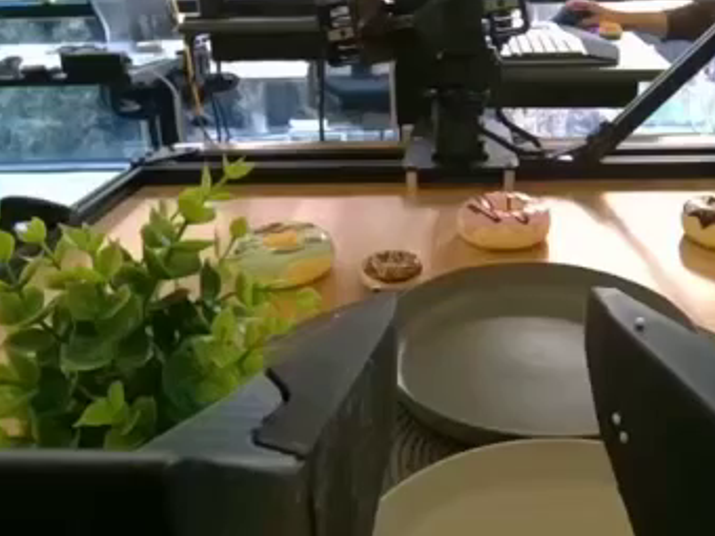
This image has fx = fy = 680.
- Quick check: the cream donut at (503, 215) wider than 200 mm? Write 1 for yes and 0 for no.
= 0
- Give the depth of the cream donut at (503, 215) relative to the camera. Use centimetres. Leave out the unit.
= 62.4
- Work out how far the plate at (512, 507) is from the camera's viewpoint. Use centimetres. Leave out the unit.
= 30.7
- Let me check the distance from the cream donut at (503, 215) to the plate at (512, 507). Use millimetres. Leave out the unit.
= 341
